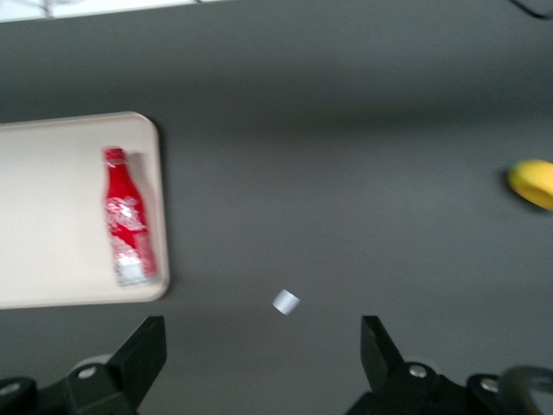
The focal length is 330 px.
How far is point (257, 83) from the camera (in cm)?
47.6
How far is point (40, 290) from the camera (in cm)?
49.0
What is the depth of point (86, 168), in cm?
49.0
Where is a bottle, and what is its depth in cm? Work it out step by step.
Position in the image: (123, 203)
Opposite edges: (114, 147), (137, 283)
Size in the image = sqrt((137 - 114)^2 + (283 - 147)^2) = 138 px
Actual size ≈ 19.4 cm
Depth = focal length * actual size / size in the image = 330 * 19.4 / 138 = 46.4 cm
